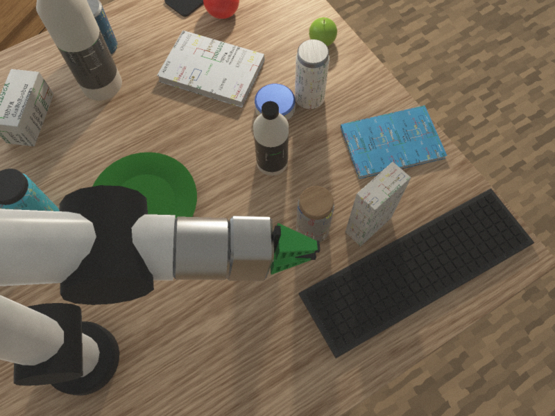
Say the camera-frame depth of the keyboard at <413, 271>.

954 millimeters

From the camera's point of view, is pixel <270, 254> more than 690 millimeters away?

No

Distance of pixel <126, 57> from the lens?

1180 millimeters

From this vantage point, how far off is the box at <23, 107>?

1037 millimeters

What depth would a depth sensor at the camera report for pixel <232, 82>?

1123 millimeters

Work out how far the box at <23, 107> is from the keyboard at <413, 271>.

819 millimeters

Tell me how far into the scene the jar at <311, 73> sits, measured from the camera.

1005 millimeters

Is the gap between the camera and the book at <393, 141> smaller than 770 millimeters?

No

